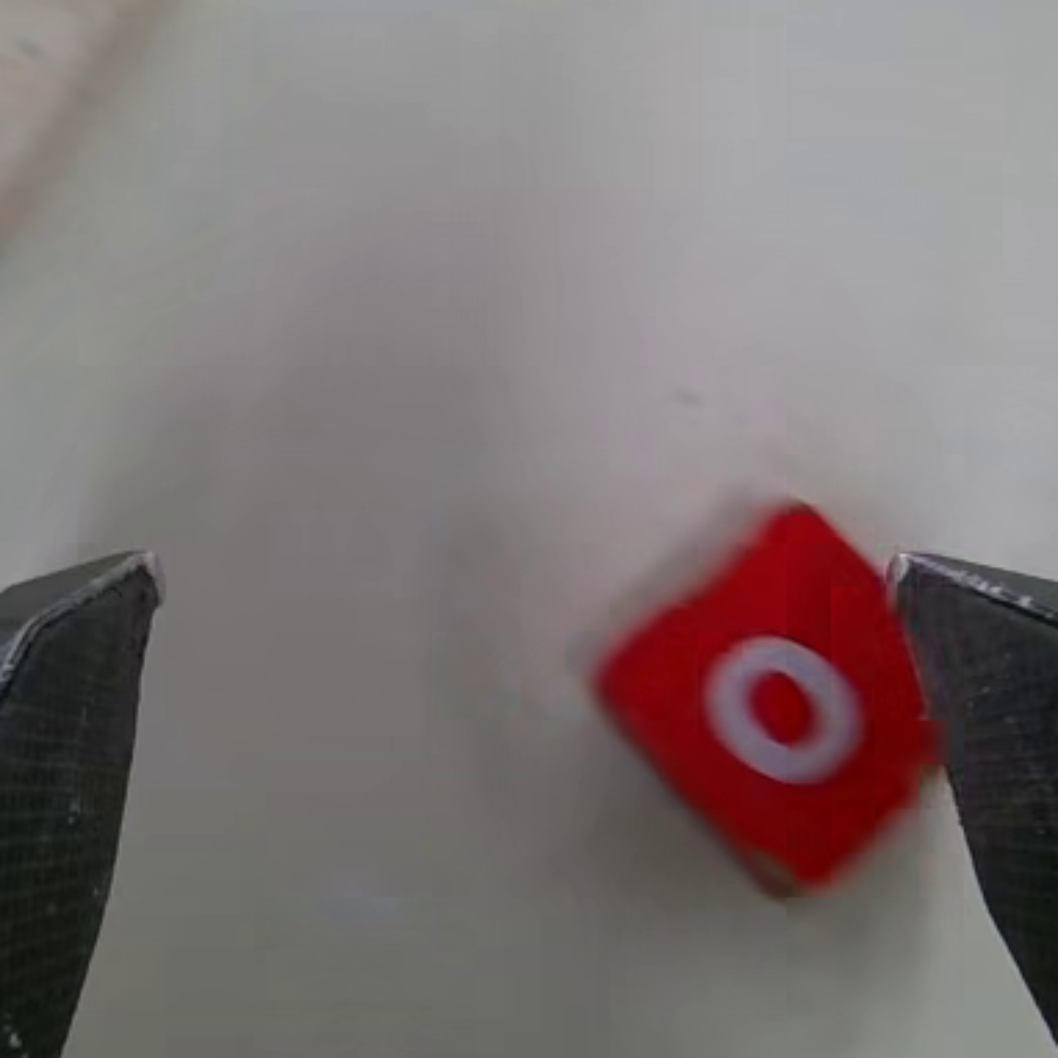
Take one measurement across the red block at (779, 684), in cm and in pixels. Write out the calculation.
Actual size ≈ 2.9 cm
Opposite edges: (696, 590), (894, 814)
Size in the image = √((894 − 696)² + (814 − 590)²) = 299 px
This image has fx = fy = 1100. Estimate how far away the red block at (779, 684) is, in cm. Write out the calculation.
Distance = focal length × actual size ÷ size in the image = 1100 × 2.9 ÷ 299 = 10.7 cm
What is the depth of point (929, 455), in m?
0.124
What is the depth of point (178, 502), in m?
0.125
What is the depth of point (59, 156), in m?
0.146
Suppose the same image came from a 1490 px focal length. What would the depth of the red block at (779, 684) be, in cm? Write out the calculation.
Distance = focal length × actual size ÷ size in the image = 1490 × 2.9 ÷ 299 = 14.5 cm
